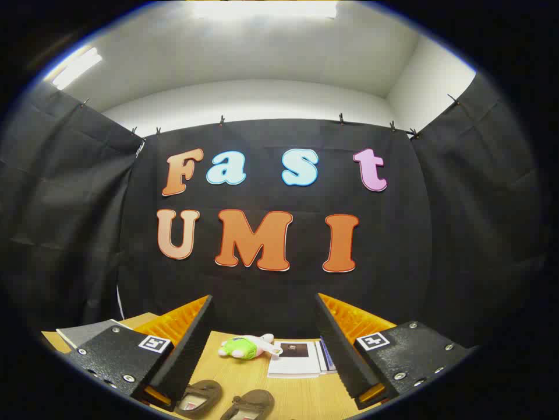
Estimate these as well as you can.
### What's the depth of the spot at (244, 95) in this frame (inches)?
65.7in

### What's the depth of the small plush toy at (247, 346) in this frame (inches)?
17.5in

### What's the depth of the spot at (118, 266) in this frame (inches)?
32.8in

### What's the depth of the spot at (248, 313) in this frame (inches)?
29.5in

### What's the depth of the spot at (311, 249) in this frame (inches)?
32.7in

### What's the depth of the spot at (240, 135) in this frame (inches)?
43.0in

